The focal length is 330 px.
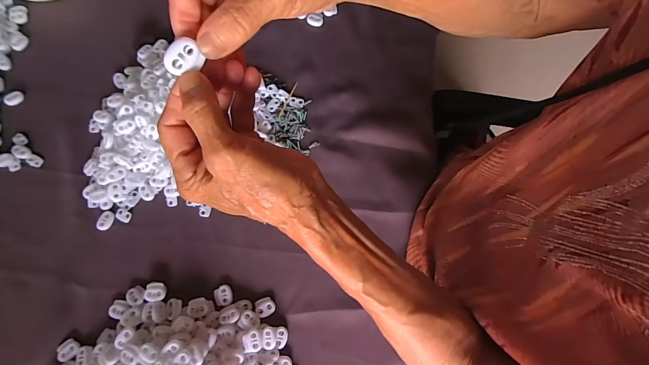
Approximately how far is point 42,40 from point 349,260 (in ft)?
1.690

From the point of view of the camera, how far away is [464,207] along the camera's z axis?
34.4 cm

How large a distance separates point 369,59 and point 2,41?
1.572 feet

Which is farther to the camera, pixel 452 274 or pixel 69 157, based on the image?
pixel 69 157

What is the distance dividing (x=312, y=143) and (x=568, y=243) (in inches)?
11.11

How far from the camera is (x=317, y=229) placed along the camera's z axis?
0.209 metres

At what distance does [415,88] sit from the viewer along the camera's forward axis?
43.8cm

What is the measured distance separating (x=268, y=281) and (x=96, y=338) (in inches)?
7.40

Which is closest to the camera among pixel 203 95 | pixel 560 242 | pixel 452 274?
pixel 203 95

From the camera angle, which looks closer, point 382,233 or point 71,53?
point 382,233

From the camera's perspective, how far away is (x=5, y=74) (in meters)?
0.431

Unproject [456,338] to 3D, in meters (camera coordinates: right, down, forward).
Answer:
(0.100, 0.118, 0.251)

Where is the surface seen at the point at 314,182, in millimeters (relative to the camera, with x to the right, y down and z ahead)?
(-6, 0, 218)

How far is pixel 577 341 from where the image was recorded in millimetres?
183

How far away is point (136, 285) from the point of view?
371mm

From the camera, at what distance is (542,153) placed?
0.268 m

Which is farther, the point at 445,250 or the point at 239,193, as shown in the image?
the point at 445,250

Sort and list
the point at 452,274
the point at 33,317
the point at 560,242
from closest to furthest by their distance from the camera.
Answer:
the point at 560,242, the point at 452,274, the point at 33,317

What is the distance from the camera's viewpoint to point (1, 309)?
0.357 metres

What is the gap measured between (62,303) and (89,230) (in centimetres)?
8.1

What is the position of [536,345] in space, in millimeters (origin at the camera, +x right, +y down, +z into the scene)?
(132, 102, 208)

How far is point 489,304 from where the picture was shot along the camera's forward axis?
0.853 feet

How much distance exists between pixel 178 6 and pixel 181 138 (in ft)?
0.238
